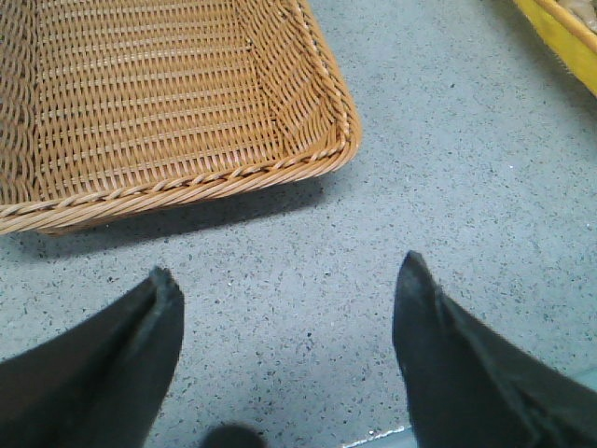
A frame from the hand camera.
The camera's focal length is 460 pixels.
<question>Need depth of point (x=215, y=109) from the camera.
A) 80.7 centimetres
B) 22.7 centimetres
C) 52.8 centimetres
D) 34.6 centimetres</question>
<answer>D</answer>
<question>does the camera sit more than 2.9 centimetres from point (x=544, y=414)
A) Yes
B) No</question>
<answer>A</answer>
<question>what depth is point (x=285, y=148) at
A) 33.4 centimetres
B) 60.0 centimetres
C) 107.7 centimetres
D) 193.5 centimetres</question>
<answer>A</answer>
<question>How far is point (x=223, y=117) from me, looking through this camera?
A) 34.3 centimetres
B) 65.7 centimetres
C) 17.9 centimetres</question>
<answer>A</answer>
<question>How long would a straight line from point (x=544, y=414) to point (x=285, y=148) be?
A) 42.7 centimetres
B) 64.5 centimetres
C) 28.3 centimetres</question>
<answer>C</answer>
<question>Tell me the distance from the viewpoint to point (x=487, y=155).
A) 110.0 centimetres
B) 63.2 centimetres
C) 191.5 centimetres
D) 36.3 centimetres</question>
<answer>D</answer>
